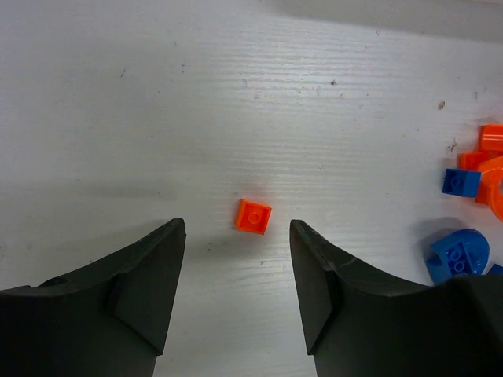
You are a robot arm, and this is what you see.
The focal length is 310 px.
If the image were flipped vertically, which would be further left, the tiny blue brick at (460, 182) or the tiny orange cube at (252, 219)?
The tiny orange cube.
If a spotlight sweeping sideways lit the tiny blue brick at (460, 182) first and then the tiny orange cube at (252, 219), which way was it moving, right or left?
Left.
